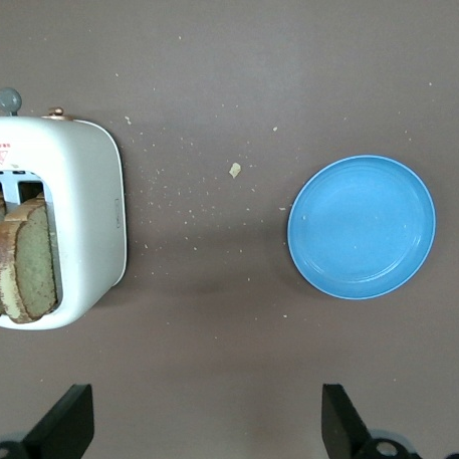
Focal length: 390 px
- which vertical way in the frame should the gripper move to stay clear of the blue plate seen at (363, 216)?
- Down.
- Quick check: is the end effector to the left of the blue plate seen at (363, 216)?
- Yep.
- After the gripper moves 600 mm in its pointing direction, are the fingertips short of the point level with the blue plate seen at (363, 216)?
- Nope.
